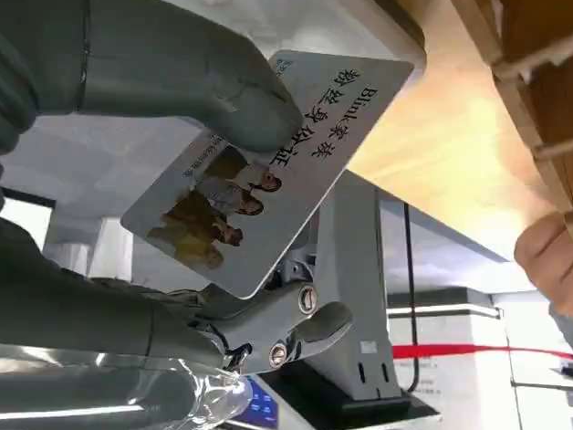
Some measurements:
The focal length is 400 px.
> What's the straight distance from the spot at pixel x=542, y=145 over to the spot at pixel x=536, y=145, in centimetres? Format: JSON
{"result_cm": 0.2}
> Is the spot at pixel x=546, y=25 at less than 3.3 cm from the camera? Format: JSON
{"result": false}
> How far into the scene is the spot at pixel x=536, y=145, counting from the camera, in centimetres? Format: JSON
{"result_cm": 9.5}
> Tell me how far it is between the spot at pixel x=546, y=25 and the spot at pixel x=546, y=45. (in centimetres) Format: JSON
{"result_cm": 0.5}
